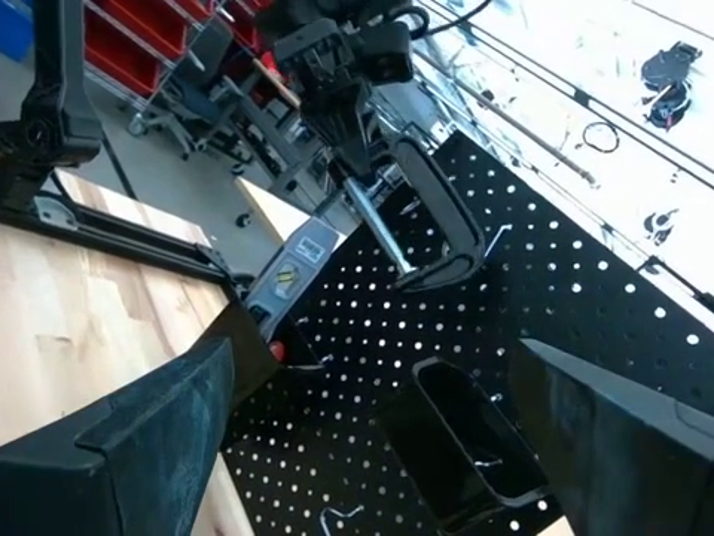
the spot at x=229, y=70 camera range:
362.5 centimeters
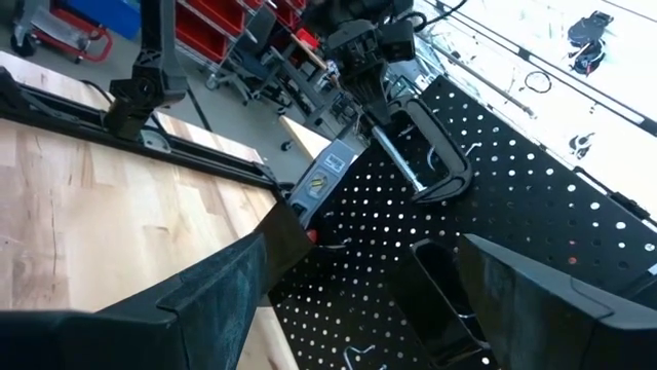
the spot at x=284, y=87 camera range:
411.7 centimeters
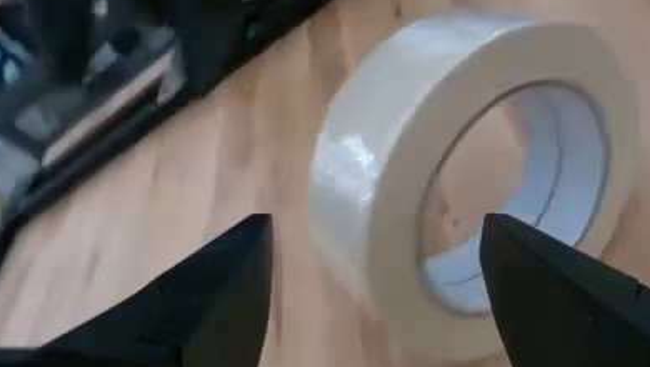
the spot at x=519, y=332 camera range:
9.4 centimeters
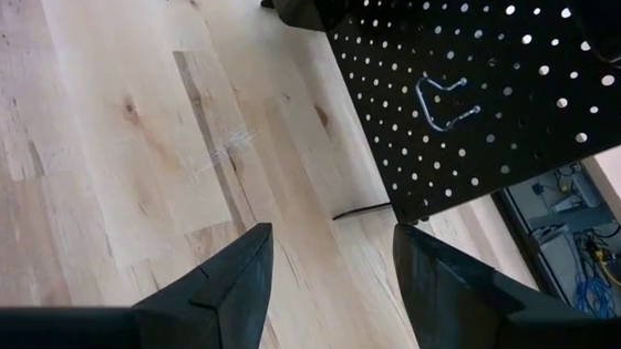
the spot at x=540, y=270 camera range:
45.7 centimeters
